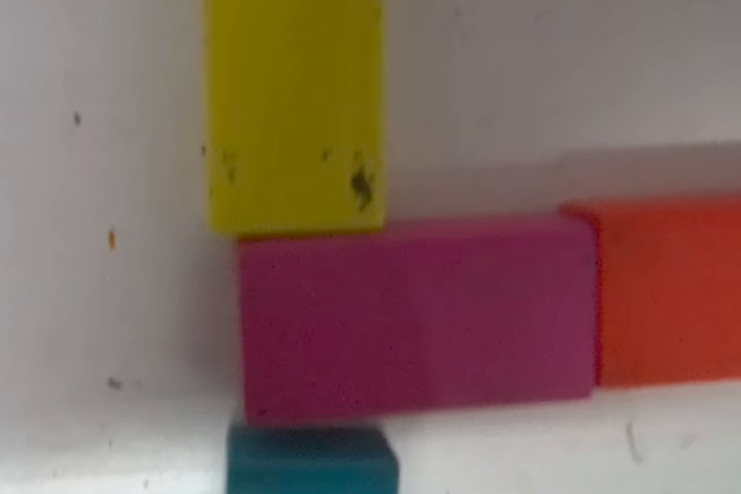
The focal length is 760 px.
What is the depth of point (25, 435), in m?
0.13
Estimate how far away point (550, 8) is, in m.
0.14
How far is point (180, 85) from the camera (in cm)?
12.9
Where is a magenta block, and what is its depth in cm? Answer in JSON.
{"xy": [443, 311], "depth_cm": 12.5}
